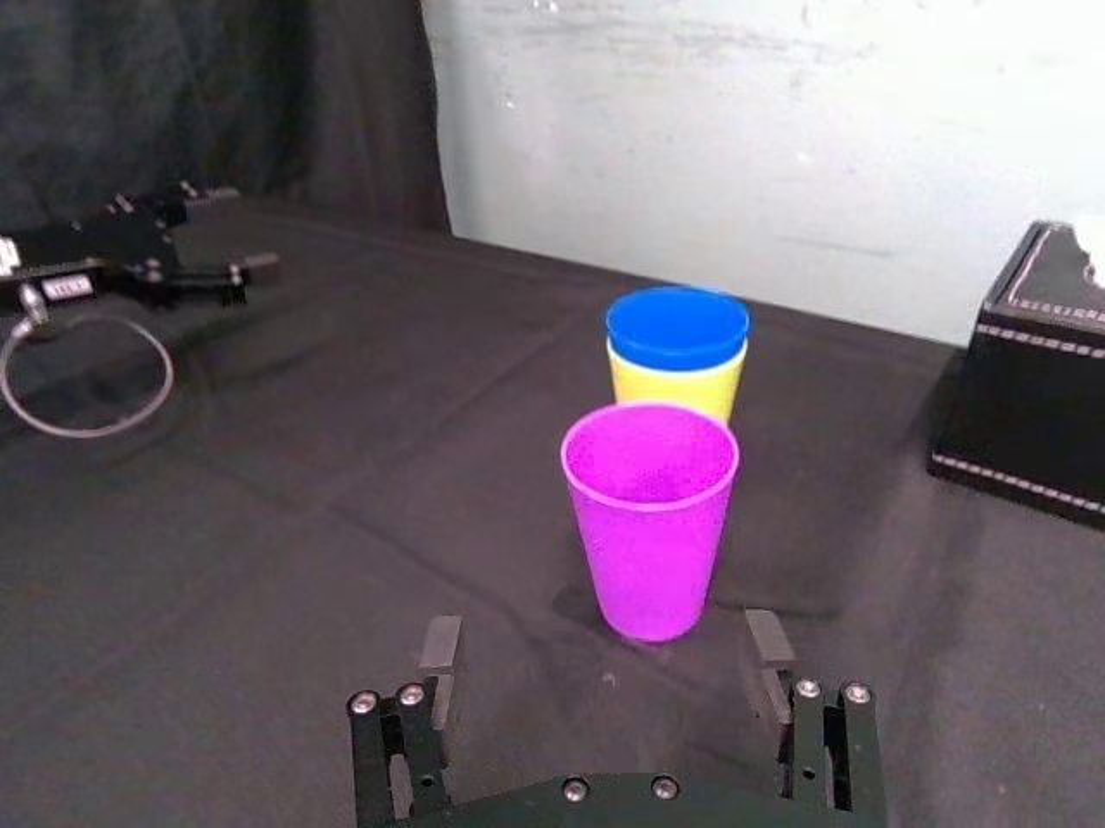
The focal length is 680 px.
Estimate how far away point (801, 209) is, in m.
0.72
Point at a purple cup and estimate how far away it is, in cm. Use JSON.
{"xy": [650, 466], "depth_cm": 28.5}
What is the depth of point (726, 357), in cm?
28.9
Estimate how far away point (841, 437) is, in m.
0.38
